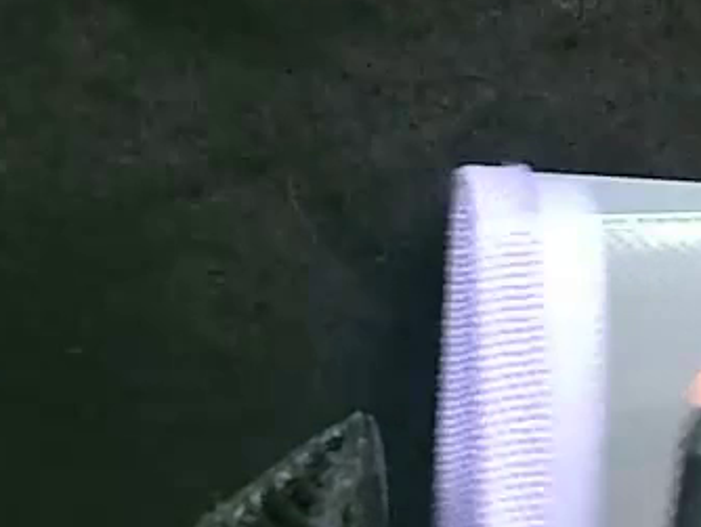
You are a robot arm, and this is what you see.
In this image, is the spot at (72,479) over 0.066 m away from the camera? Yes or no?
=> Yes
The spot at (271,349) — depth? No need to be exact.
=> The spot at (271,349) has a depth from the camera of 0.16 m.
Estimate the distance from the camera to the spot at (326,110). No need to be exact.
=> From where the picture was taken, the spot at (326,110) is about 0.17 m away.
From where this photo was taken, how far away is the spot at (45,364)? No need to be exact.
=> Seen from the camera, the spot at (45,364) lies at a depth of 0.16 m.
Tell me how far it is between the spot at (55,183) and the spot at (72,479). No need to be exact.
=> A string stretched from the spot at (55,183) to the spot at (72,479) would measure 0.05 m.
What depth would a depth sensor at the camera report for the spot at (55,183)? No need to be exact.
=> Seen from the camera, the spot at (55,183) lies at a depth of 0.16 m.
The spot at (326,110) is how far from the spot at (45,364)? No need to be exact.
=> The distance separating the spot at (45,364) and the spot at (326,110) is roughly 0.06 m.
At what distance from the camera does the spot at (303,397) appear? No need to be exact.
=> In this image, the depth of the spot at (303,397) is roughly 0.16 m.
